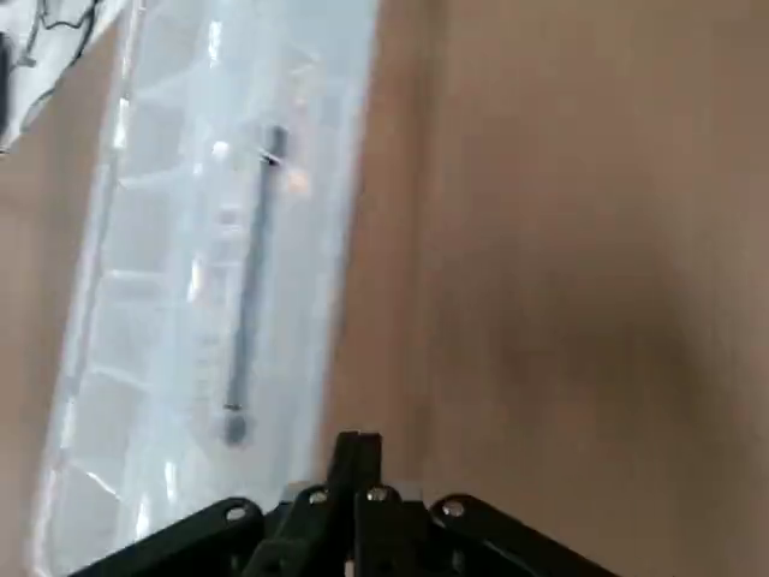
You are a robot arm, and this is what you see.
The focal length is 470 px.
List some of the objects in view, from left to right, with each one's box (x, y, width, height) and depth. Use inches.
1. white patterned cloth: [0, 0, 127, 153]; 30.2 in
2. clear plastic box: [30, 0, 346, 576]; 9.3 in

